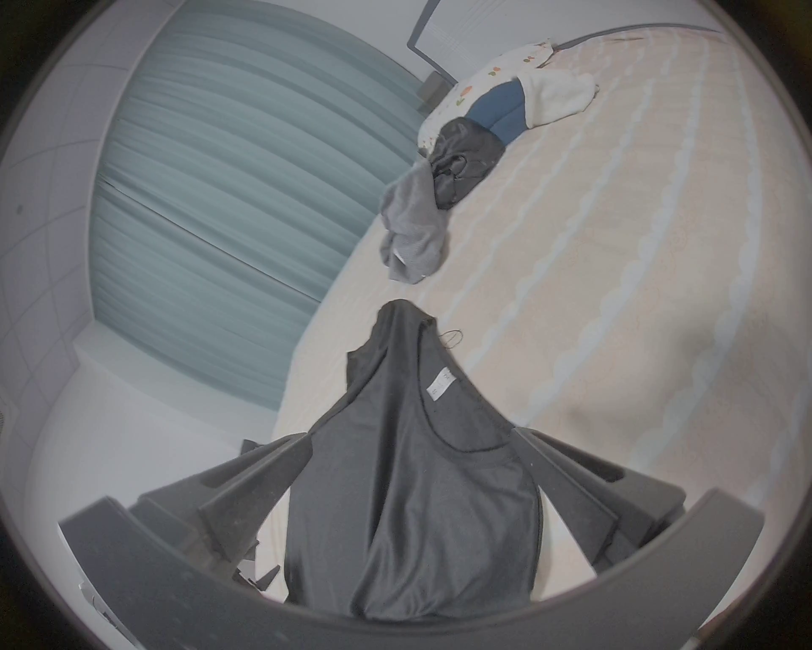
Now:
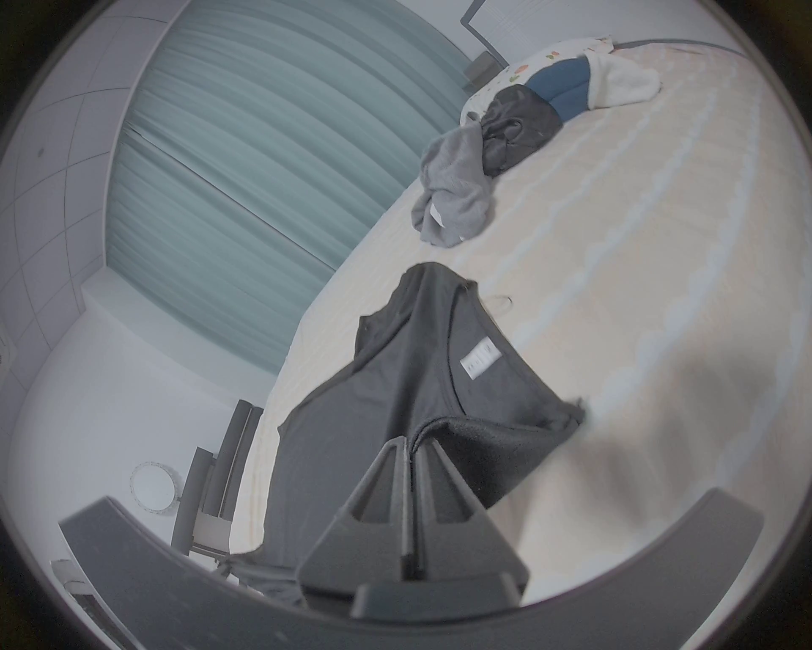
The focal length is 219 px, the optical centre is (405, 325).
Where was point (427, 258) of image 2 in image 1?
[397, 295]
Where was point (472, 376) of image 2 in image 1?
[435, 399]
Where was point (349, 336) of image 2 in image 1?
[339, 370]
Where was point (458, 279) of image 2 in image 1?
[421, 316]
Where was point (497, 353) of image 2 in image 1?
[453, 379]
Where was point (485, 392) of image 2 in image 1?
[446, 412]
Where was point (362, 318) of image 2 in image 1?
[348, 353]
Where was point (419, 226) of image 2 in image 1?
[387, 263]
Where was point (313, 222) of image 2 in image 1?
[292, 258]
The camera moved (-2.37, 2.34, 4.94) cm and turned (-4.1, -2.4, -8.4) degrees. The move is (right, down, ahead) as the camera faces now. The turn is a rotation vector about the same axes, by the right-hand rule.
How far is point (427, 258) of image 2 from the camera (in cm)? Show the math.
Same point in image 1: (397, 295)
Lens distortion: small
Corrected for the turn = (397, 295) rotated by (4.1, 2.4, 8.4) degrees = (412, 279)
Parallax in y = 279 − 258 = 21 px
Pixels from centre = 279 − 325 = -46 px
Depth = (focal length × move down − pixels from centre × move ahead) / parallax = (219 × 2.34 − (-46) × 4.94) / 21 = (512.46 − (-227.24)) / 21 = 739.7 / 21 = 35.2 cm
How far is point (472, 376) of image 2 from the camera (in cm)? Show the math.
Same point in image 1: (435, 399)
Lens distortion: small
Corrected for the turn = (435, 399) rotated by (4.1, 2.4, 8.4) degrees = (434, 386)
Parallax in x = 434 − 472 = -38 px
Pixels from centre = 434 − 405 = 29 px
Depth = (focal length × move right − pixels from centre × move ahead) / parallax = (219 × (-2.37) − 29 × 4.94) / (-38) = (-519.03 − 143.26) / (-38) = -662.29 / (-38) = 17.4 cm
